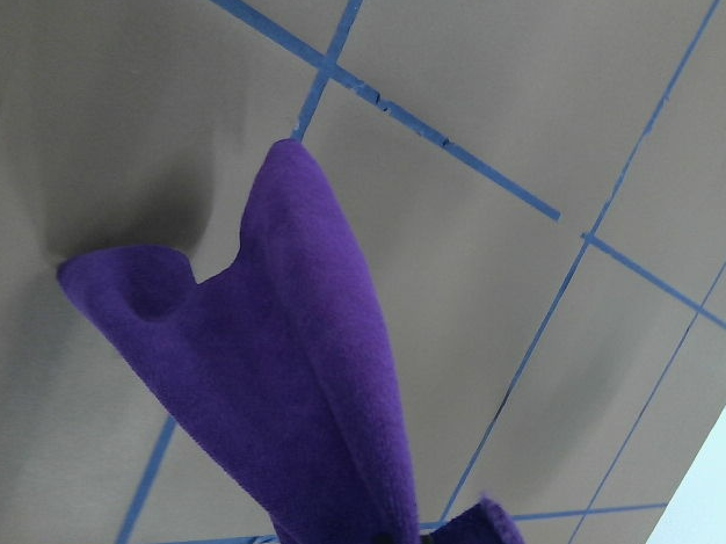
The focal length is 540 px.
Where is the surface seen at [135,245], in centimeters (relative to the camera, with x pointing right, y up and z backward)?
(-14.2, 1.7, -33.7)

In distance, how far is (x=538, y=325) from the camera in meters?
0.63

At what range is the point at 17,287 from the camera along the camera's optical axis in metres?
0.31

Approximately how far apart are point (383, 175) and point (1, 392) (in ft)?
0.98

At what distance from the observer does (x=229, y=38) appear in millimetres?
328

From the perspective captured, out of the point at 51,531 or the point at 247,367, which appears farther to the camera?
the point at 51,531

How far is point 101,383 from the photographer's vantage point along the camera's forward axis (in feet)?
1.19

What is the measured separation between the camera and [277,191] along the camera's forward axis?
0.928ft

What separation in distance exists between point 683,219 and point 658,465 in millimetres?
578

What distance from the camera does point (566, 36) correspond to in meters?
0.49

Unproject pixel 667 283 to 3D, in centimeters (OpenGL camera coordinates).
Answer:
(44.4, -1.7, -78.4)

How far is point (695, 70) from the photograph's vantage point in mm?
620

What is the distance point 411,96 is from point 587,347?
464mm

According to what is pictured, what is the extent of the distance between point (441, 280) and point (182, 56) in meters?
0.30

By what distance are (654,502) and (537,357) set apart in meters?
0.73

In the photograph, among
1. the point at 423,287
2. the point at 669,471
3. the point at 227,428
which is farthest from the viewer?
the point at 669,471

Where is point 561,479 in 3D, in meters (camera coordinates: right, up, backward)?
(0.307, -0.321, -0.828)

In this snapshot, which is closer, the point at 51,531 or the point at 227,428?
the point at 227,428

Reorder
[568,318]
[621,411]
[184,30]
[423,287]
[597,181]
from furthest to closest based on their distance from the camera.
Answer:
[621,411]
[568,318]
[597,181]
[423,287]
[184,30]

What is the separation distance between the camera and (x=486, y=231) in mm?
523

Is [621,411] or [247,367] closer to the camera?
[247,367]

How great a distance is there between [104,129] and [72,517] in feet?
0.91

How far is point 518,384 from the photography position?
0.66 metres
